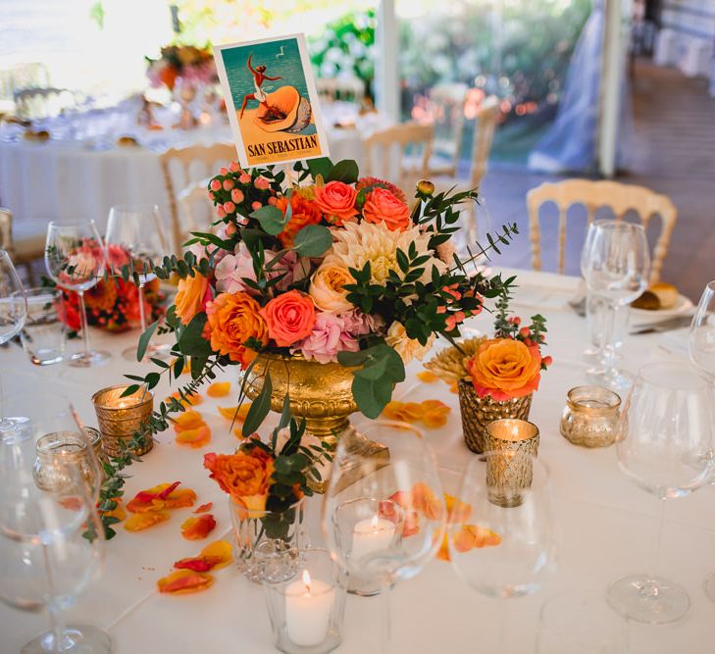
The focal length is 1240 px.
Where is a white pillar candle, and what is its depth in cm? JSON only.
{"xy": [308, 610], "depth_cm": 117.0}
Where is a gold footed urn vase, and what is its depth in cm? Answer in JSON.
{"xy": [314, 400], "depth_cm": 140.3}
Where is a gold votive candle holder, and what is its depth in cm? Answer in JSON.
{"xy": [509, 459], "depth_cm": 111.2}
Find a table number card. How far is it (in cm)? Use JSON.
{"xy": [271, 100], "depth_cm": 142.6}
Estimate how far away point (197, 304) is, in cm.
137.9
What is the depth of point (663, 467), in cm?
121.4
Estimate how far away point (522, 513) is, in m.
1.089
